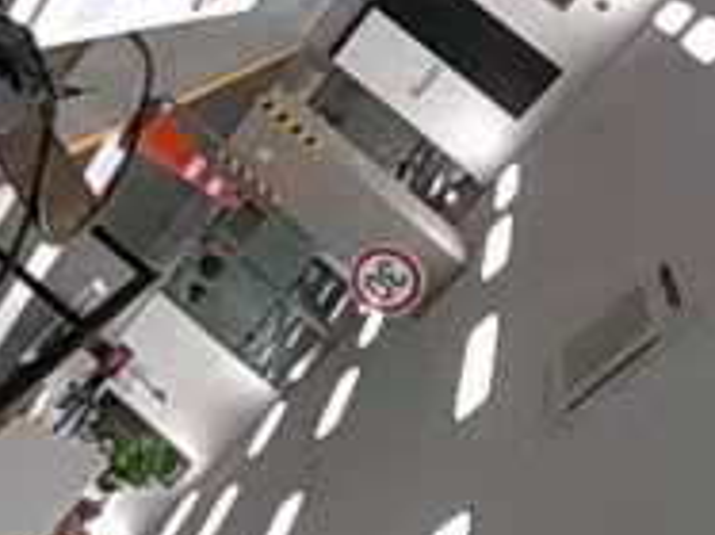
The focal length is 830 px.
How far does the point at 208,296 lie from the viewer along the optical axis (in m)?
9.63

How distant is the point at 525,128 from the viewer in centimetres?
936.8

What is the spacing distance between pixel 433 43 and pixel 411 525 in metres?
5.70

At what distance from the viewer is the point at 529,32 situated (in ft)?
29.28

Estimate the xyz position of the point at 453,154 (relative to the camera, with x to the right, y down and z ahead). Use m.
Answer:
(1.006, -1.265, 9.502)

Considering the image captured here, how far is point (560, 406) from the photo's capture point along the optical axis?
4376 millimetres

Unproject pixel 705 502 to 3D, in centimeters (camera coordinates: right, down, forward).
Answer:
(109.8, 75.8, 299.6)

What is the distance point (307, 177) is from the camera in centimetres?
830.7

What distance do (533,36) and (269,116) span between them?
2.92 meters

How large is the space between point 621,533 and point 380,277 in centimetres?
255.5

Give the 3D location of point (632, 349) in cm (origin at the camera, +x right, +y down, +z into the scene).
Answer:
(123.9, 37.3, 418.5)

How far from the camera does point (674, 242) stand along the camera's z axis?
477.6 centimetres

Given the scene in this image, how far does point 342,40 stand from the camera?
9109 mm

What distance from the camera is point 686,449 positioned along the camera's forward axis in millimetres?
3311

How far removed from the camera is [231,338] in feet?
32.40
